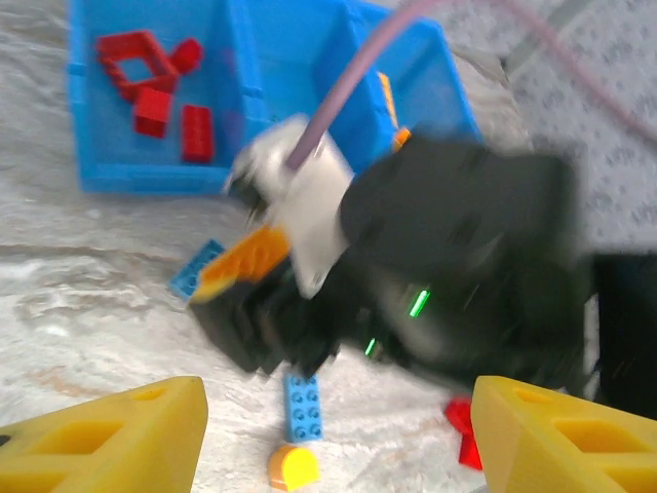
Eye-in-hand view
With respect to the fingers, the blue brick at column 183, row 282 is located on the left.
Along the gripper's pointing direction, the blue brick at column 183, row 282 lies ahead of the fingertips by 10.5 in.
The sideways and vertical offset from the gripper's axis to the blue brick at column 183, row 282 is 5.9 in to the left and 5.0 in down.
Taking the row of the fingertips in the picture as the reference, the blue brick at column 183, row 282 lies above it.
